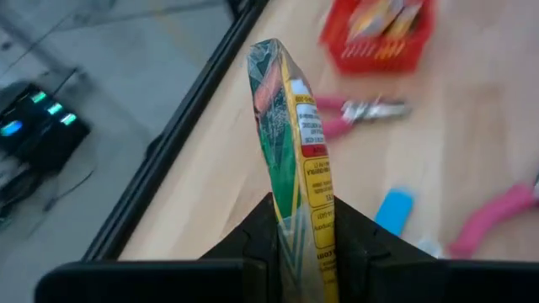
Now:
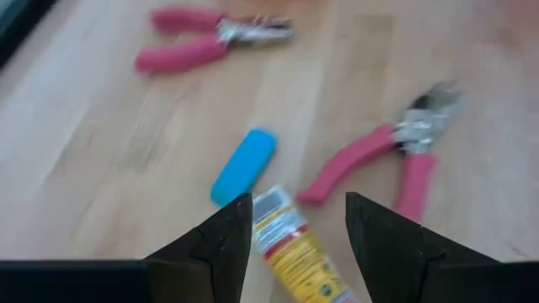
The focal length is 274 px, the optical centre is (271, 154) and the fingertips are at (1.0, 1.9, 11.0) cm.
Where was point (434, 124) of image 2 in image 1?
out of view
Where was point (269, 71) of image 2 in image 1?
[392, 140]
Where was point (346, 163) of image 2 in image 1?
[490, 217]
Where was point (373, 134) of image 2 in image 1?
[511, 192]
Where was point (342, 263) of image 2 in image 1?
out of view
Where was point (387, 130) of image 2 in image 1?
[525, 188]
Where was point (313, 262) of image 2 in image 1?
out of view
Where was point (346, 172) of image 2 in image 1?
[493, 225]
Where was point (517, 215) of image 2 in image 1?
out of view
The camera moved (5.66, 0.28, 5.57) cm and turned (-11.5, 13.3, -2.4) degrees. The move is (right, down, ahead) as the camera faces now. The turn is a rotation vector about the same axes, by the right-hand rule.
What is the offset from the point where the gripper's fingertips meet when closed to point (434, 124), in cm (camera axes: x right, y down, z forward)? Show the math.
Match in image 1: out of view, so can't triangulate
Depth ~ 17.1 cm
Right of the camera = (x - centre x) * depth / focal length = (434 - 271) * 17.1 / 274 = 10.2 cm
Down from the camera = (y - centre y) * depth / focal length = (124 - 154) * 17.1 / 274 = -1.9 cm
Offset = (right, down, depth) - fingertips = (10.2, -1.9, 17.1) - (1.0, 1.9, 11.0) = (9.2, -3.8, 6.1) cm
Between the fingers? no
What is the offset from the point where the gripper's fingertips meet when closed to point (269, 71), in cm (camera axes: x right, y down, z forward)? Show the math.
Match in image 1: (392, 140)
Lens distortion: small
Corrected for the turn = (392, 140) rotated by (11.5, -13.3, 2.4) degrees = (326, 90)
Disparity in x = 326 - 269 = 57 px
Pixels from centre = 326 - 271 = 55 px
Depth = (focal length * move right - pixels from centre * move ahead) / disparity = (274 * 5.66 - 55 * 5.57) / 57 = (1550.84 - 306.35) / 57 = 1244.49 / 57 = 21.8 cm
Right of the camera = (x - centre x) * depth / focal length = (269 - 271) * 21.8 / 274 = -0.2 cm
Down from the camera = (y - centre y) * depth / focal length = (71 - 154) * 21.8 / 274 = -6.6 cm
Offset = (right, down, depth) - fingertips = (-0.2, -6.6, 21.8) - (1.0, 1.9, 11.0) = (-1.2, -8.5, 10.8) cm
Between the fingers? no
